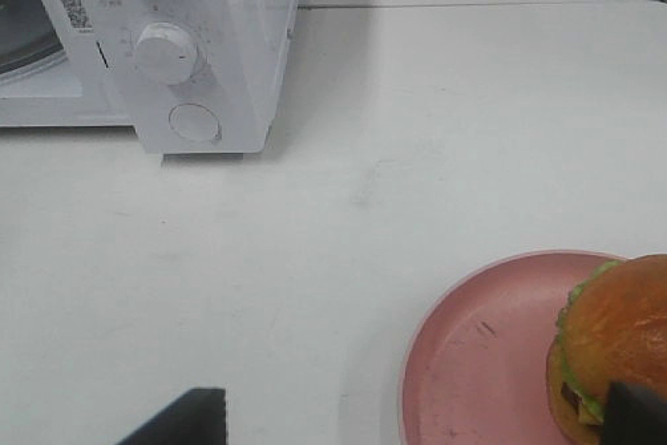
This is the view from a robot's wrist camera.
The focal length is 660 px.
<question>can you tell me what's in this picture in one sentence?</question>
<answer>a burger sits on a pink plate on a white surface, with part of a white microwave at the top left and dark gripper fingers at the bottom edge.</answer>
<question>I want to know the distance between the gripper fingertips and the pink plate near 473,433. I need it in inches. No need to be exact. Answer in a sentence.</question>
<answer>I estimate 10 inches.</answer>
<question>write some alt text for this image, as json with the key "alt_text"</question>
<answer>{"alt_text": "a burger on a pink plate on a white countertop, with a white microwave partly visible in the corner"}</answer>
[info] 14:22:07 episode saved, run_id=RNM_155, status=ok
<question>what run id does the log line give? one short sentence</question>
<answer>the run id is RNM_155.</answer>
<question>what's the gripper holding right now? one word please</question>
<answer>nothing</answer>
